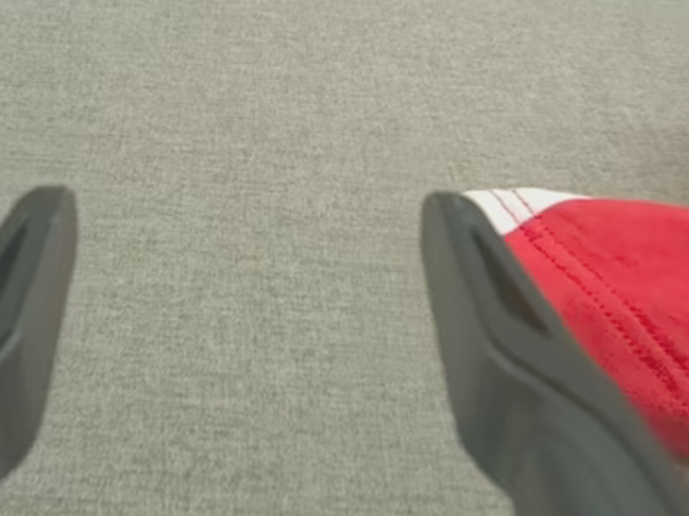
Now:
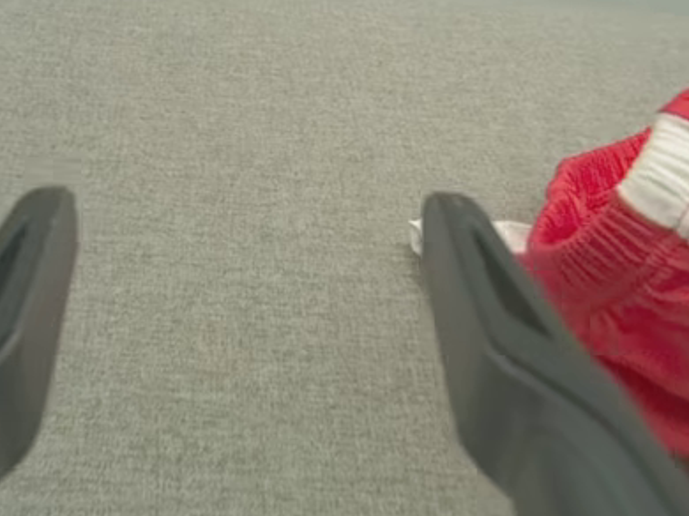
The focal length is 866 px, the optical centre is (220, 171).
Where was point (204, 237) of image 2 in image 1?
[214, 221]
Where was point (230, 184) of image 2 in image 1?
[243, 161]
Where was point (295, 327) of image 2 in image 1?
[316, 323]
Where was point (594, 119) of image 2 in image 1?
[636, 86]
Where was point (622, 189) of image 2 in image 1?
moved
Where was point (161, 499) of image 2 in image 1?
out of view
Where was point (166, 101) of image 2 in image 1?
[173, 68]
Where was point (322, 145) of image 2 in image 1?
[343, 117]
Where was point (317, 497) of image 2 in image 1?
out of view
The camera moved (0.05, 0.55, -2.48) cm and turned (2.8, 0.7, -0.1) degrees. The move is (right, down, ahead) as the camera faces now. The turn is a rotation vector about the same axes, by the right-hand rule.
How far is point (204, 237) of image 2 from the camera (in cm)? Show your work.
Same point in image 1: (214, 221)
Lens distortion: small
With the camera's turn undone = (214, 221) rotated by (-2.8, -0.7, 0.1) degrees = (203, 264)
Disparity in y = 264 - 237 = 27 px
Pixels from centre = 264 - 171 = 93 px
Depth = (focal length · move down - pixels from centre · move ahead) / disparity = (866 · 0.55 - 93 · (-2.48)) / 27 = (476.3 - (-230.64)) / 27 = 706.94 / 27 = 26.2 cm
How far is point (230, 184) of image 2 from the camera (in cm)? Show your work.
Same point in image 1: (243, 161)
Lens distortion: small
With the camera's turn undone = (243, 161) rotated by (-2.8, -0.7, 0.1) degrees = (232, 203)
Disparity in y = 203 - 184 = 19 px
Pixels from centre = 203 - 171 = 32 px
Depth = (focal length · move down - pixels from centre · move ahead) / disparity = (866 · 0.55 - 32 · (-2.48)) / 19 = (476.3 - (-79.36)) / 19 = 555.66 / 19 = 29.2 cm
